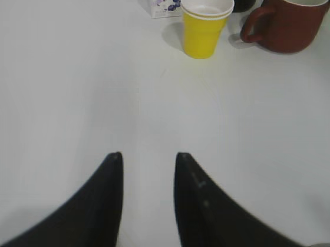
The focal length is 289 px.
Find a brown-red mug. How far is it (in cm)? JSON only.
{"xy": [289, 14], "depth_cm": 40.0}
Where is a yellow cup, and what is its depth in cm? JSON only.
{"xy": [206, 23], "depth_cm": 39.2}
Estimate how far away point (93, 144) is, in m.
0.336
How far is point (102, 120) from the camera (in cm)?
36.0
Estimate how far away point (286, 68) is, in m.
0.425
